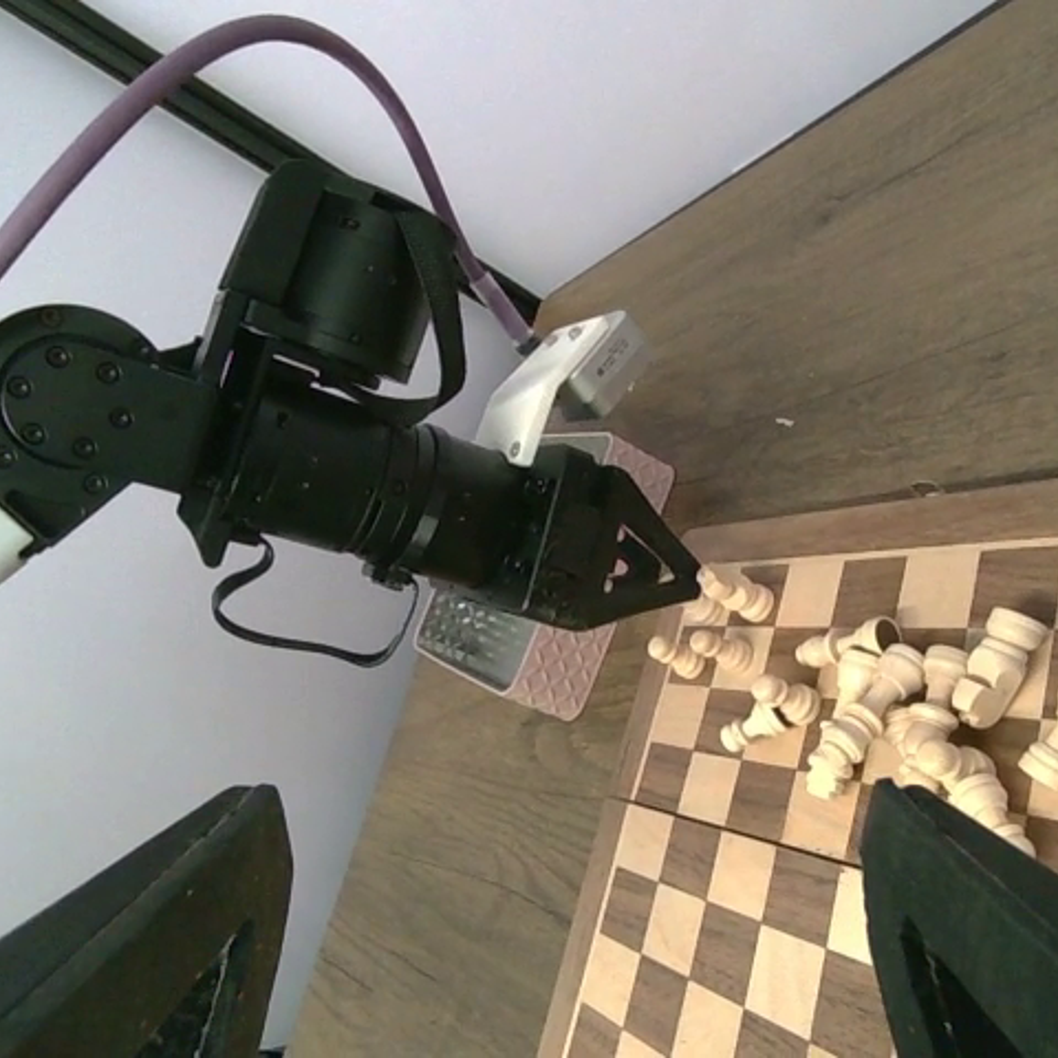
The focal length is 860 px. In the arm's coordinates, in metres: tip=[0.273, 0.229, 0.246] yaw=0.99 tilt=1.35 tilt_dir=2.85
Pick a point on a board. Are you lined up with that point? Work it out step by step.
Board: pixel (728, 869)
Going straight down, the gripper lands: right of the image
Gap right in the image ≈ -0.159 m
Gap up in the image ≈ 0.100 m
Image right, in the arm's axes = (cos(yaw), sin(yaw)) = (cos(0.99), sin(0.99)) = (0.549, 0.836)
Image up, in the arm's axes = (-sin(yaw), cos(yaw)) = (-0.836, 0.549)
Move = gap right × image right + gap up × image up = -0.159 × (0.549, 0.836) + 0.100 × (-0.836, 0.549) = (-0.171, -0.078) m
Target = tip + move = (0.273, 0.229) + (-0.171, -0.078) = (0.102, 0.151) m
Distance to move = √((-0.171)² + (-0.078)²) = 0.188 m
Lined up (within 0.02 m)? 0.188 ≥ 0.02, so no
